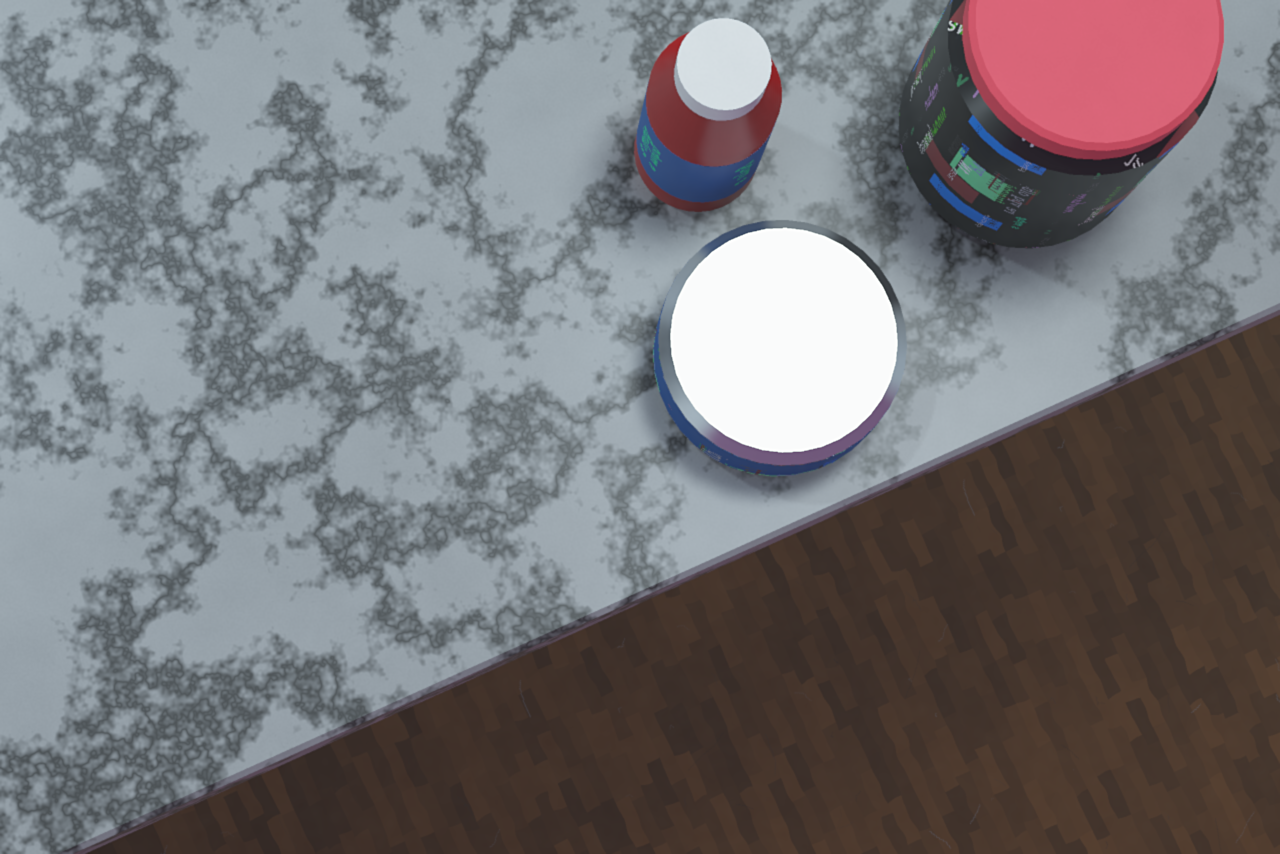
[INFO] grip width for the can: 3.3 inches.
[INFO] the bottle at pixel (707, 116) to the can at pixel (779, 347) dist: 3.7 inches.
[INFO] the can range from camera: 39.0 inches.
